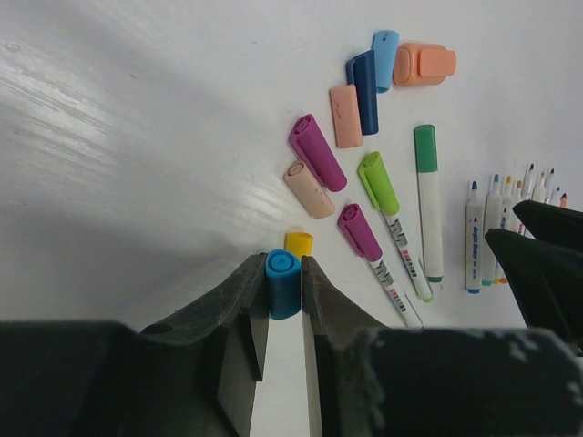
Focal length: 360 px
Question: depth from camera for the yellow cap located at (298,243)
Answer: 171mm

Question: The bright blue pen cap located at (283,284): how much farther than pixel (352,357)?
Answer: 90mm

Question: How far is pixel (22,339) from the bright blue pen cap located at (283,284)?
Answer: 99mm

